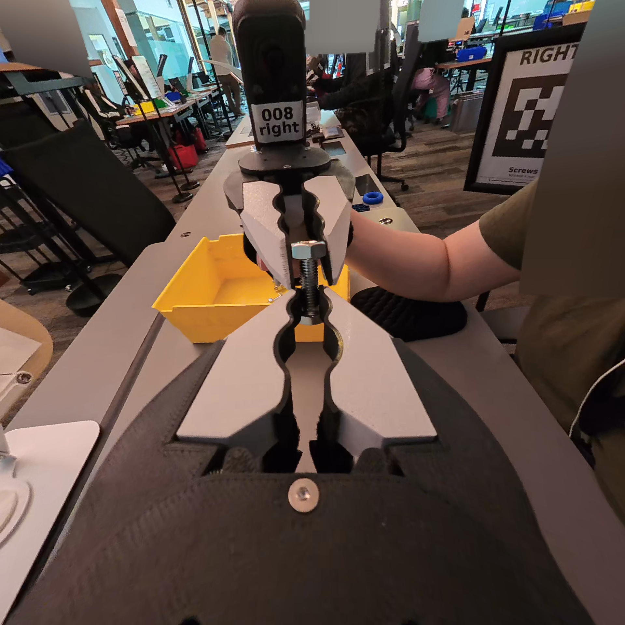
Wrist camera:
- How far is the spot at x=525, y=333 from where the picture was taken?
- 34.9 centimetres.
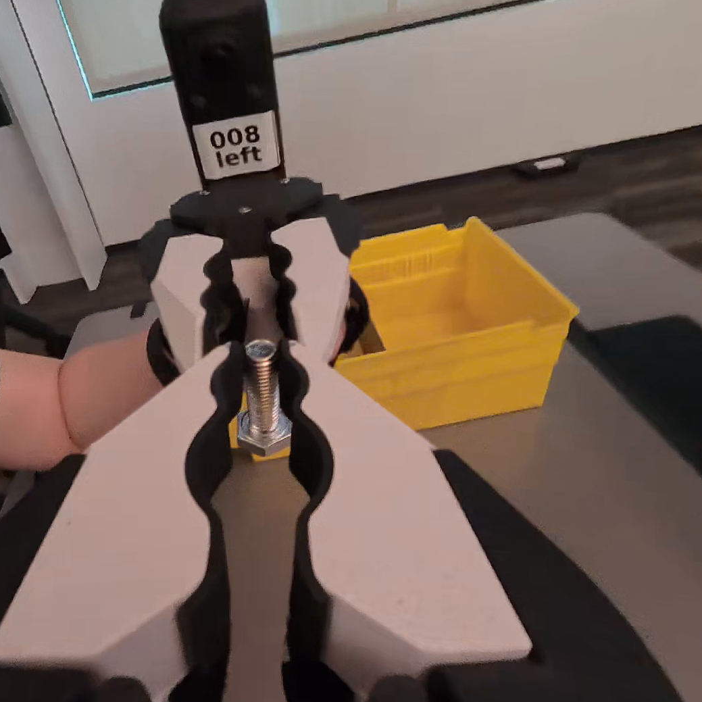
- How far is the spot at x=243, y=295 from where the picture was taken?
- 24.5 centimetres.
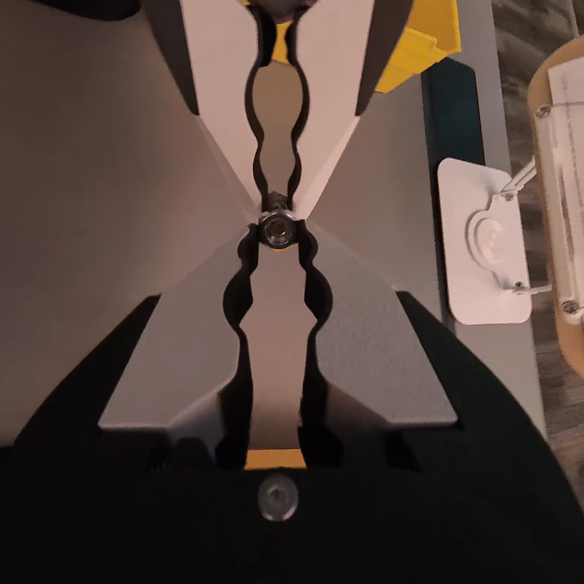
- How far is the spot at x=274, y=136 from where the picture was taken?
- 35.4 centimetres.
